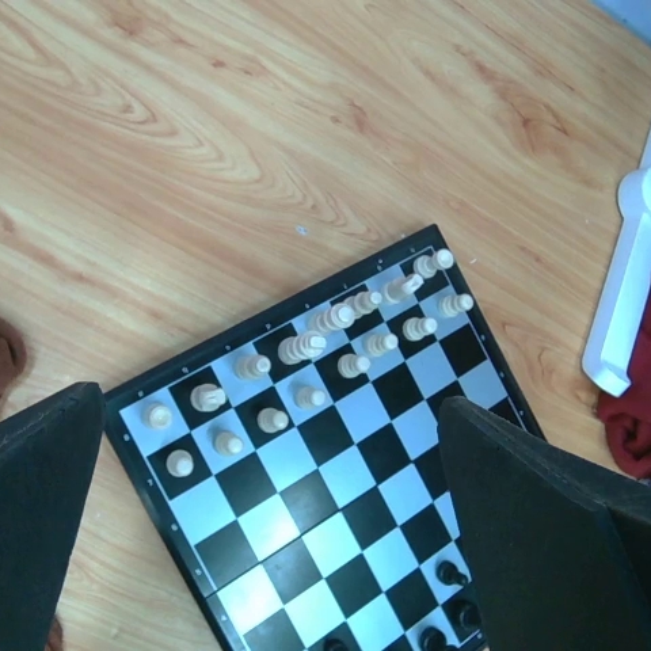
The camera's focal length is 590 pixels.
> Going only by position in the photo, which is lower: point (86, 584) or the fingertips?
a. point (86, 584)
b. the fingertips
a
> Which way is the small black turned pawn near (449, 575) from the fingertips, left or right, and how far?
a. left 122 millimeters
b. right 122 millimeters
b
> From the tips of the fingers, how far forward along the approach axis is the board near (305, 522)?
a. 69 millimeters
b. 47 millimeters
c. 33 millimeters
a
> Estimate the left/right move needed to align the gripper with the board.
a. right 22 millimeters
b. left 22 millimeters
a
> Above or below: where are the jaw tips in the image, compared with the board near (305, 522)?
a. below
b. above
b
